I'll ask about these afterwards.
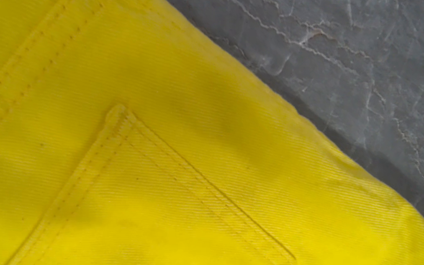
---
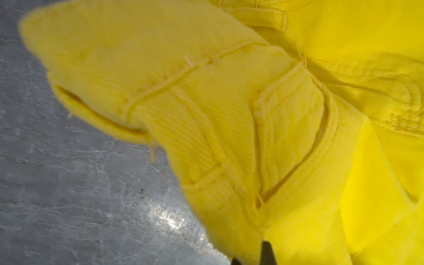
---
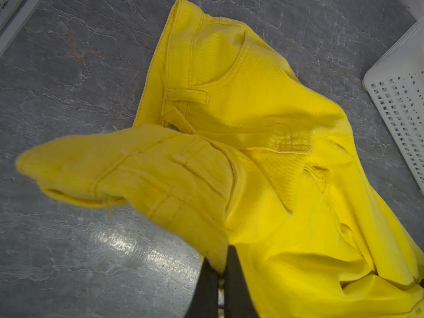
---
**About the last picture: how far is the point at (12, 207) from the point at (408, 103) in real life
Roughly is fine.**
516 millimetres.

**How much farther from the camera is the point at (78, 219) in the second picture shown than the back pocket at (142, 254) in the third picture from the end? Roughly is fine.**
70 millimetres.

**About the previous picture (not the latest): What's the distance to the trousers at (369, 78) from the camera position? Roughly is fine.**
156 millimetres.

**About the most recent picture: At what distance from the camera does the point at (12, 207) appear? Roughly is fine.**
191 millimetres.

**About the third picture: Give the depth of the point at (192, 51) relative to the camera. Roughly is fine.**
216 millimetres.

